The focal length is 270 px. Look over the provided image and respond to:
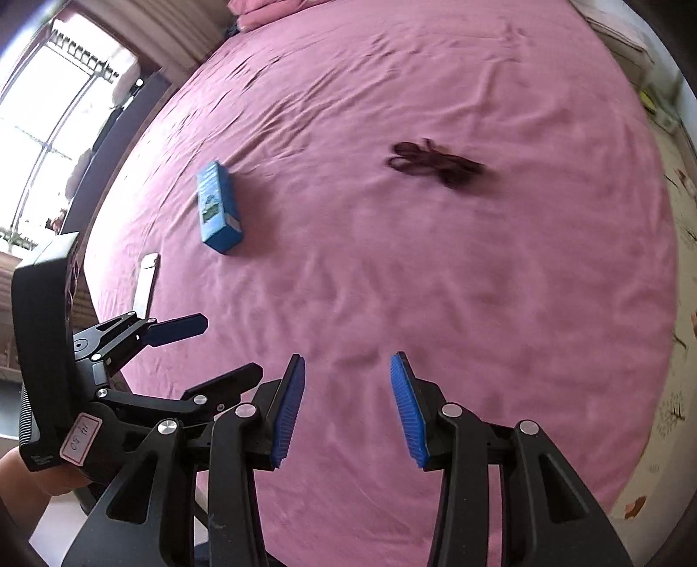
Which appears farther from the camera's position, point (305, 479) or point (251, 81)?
point (251, 81)

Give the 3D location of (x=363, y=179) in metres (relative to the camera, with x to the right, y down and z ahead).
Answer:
(0.021, -0.142, 0.316)

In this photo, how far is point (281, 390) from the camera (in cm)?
9.2

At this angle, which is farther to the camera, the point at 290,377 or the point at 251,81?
the point at 251,81

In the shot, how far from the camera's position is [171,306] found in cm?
40.8

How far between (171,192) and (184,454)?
660mm

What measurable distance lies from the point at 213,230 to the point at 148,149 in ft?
3.032

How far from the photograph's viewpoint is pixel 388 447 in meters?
0.228

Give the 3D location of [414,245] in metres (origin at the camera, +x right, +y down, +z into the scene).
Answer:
(0.071, -0.050, 0.271)

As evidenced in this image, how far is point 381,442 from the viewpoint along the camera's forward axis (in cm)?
23.2

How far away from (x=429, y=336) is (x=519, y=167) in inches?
8.93

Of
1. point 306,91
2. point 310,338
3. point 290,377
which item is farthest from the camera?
point 306,91

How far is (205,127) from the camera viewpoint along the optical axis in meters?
0.555

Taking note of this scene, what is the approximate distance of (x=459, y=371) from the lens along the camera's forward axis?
0.738 ft

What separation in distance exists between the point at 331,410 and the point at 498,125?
0.405 metres

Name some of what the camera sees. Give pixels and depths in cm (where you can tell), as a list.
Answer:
- pink bed sheet (435,284): 25.4 cm
- blue carton (217,204): 34.9 cm
- dark crumpled scrap (435,163): 26.1 cm
- window (57,109)
- patterned floor (671,392)

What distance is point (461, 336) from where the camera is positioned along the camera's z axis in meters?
0.232

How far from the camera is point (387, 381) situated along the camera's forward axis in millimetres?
247
